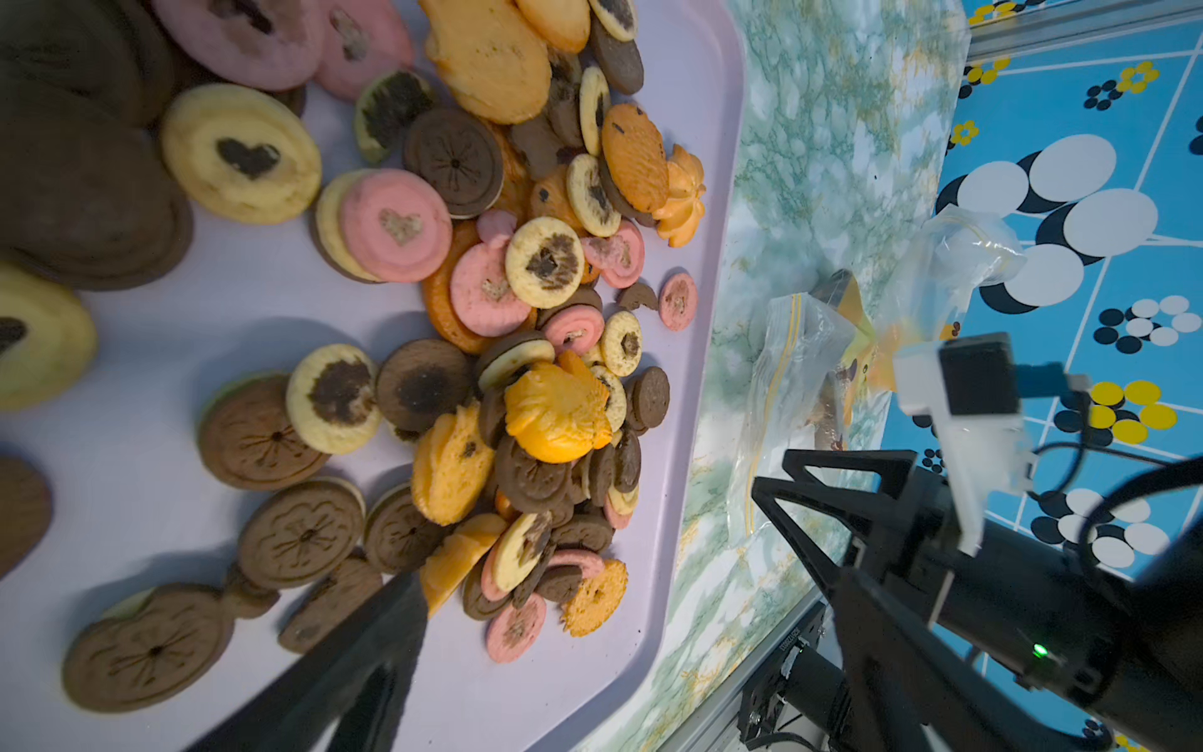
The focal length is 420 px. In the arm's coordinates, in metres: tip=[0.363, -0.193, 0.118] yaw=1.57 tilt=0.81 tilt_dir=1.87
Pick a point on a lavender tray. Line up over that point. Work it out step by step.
Lavender tray: pixel (196, 325)
Going straight down, the gripper lands at: (466, 467)
Gap right in the picture: about -0.058 m
Gap up in the picture: about 0.052 m
Picture right, in the arm's axes = (cos(yaw), sin(yaw)) = (cos(1.57), sin(1.57)) = (0.001, 1.000)
Picture up, in the arm's axes = (-sin(yaw), cos(yaw)) = (-1.000, 0.001)
Move = gap right * picture right + gap up * picture up = -0.058 * (0.001, 1.000) + 0.052 * (-1.000, 0.001) = (-0.052, -0.058) m
Target = tip + move = (0.363, -0.193) + (-0.052, -0.058) = (0.311, -0.251) m
Length of the move = sqrt((-0.052)^2 + (-0.058)^2) = 0.078 m
Lined up already (within 0.02 m)? 0.078 >= 0.02, so no
